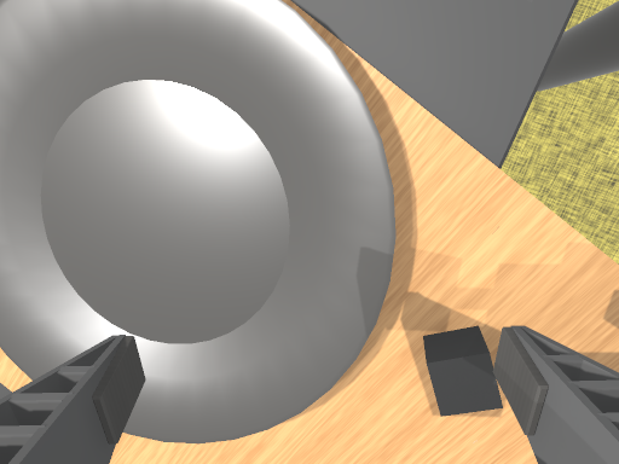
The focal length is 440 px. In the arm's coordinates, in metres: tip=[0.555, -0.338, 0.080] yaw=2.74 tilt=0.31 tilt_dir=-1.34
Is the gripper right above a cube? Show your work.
Cube: at (461, 371)
Where the gripper would land: (356, 242)
Offset right in the image ≈ 0.051 m
Offset up in the image ≈ -0.060 m
Image right, in the arm's axes = (cos(yaw), sin(yaw)) = (cos(2.74), sin(2.74)) = (-0.920, 0.391)
Image up, in the arm's axes = (-sin(yaw), cos(yaw)) = (-0.391, -0.920)
Move = offset right · image right + offset up · image up = 0.051 · (-0.920, 0.391) + (-0.060) · (-0.391, -0.920) = (-0.023, 0.075) m
Goal = tip + move = (0.555, -0.338) + (-0.023, 0.075) = (0.532, -0.263) m
Length of the move = √((-0.023)² + 0.075²) = 0.078 m
Lined up (within 0.02 m)? 0.078 ≥ 0.02, so no
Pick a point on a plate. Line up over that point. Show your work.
Plate: at (189, 204)
Where the gripper would land: (356, 242)
Offset right in the image ≈ -0.095 m
Offset up in the image ≈ 0.017 m
Image right, in the arm's axes = (cos(yaw), sin(yaw)) = (cos(2.74), sin(2.74)) = (-0.920, 0.391)
Image up, in the arm's axes = (-sin(yaw), cos(yaw)) = (-0.391, -0.920)
Move = offset right · image right + offset up · image up = -0.095 · (-0.920, 0.391) + 0.017 · (-0.391, -0.920) = (0.081, -0.053) m
Goal = tip + move = (0.555, -0.338) + (0.081, -0.053) = (0.636, -0.391) m
Length of the move = √(0.081² + (-0.053)²) = 0.097 m
Lined up before the move (within 0.02 m)? 0.097 ≥ 0.02, so no
